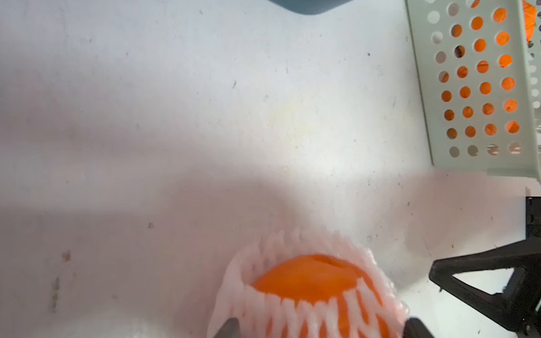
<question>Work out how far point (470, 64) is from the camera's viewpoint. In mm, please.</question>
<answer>~205 millimeters</answer>
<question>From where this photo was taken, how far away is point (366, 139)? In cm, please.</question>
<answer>~20.1 centimeters</answer>
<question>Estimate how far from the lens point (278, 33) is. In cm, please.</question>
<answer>~16.1 centimeters</answer>
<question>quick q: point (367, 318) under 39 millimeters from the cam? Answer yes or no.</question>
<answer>no</answer>
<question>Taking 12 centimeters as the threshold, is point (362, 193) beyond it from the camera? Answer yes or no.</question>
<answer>yes</answer>
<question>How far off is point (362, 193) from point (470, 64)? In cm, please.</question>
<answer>~12.4 centimeters</answer>
